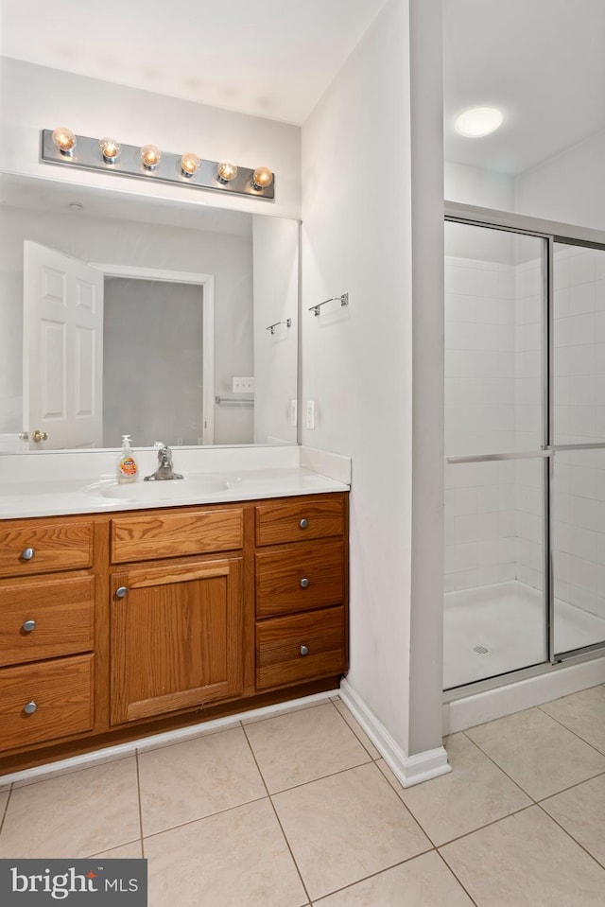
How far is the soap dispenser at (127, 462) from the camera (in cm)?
193.3
